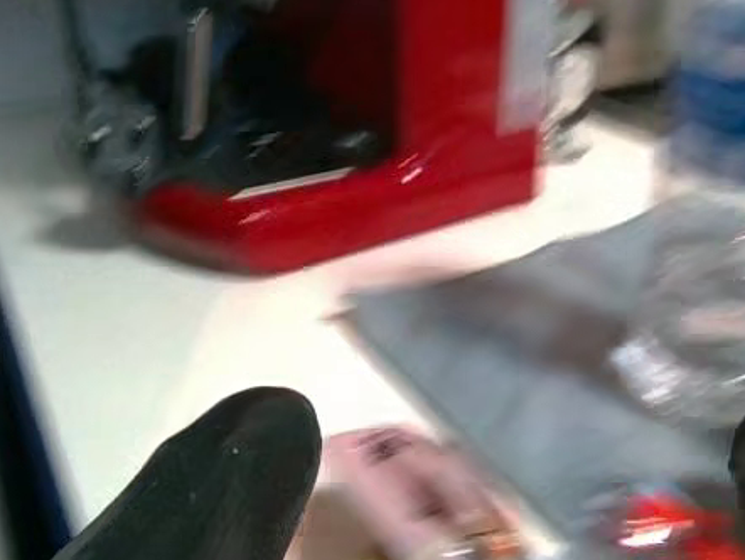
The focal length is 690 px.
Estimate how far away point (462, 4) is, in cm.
35.5
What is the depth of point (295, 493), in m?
0.095
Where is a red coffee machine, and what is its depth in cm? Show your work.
Position in the image: (336, 166)
Endpoints: (81, 107), (541, 107)
Apparent span = 541 − 81 = 460 px
True span ≈ 24.7 cm
Distance from the camera = focal length × true span / apparent span = 690 × 24.7 / 460 = 37.0 cm
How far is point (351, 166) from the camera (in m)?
0.392
